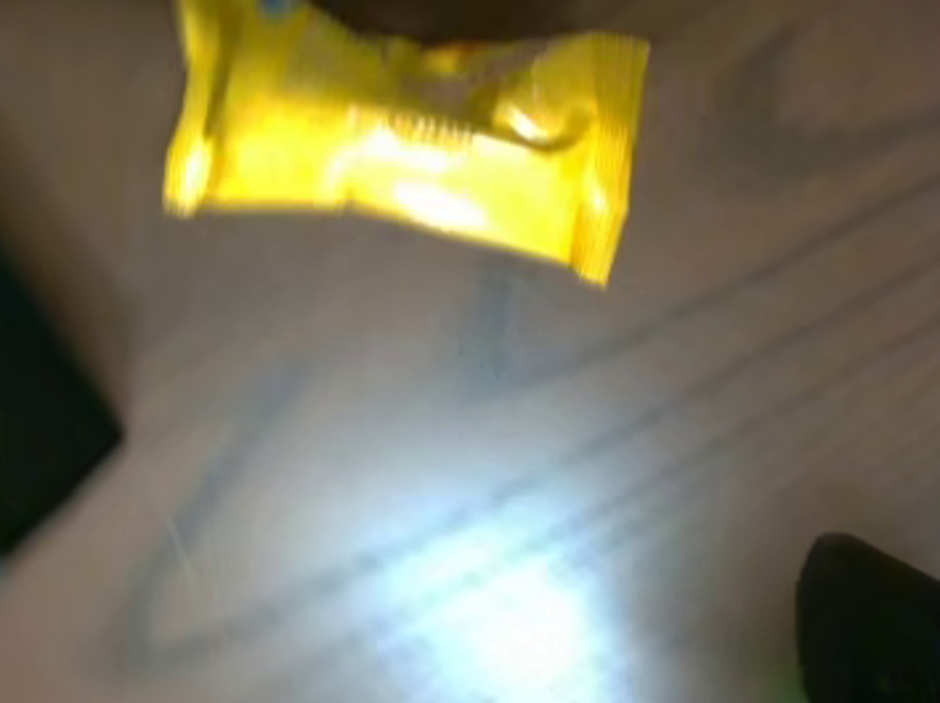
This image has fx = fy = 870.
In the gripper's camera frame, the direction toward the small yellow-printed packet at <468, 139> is up.
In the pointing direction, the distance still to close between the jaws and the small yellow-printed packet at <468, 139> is 12.5 cm.
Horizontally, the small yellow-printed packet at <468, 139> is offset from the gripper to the right.
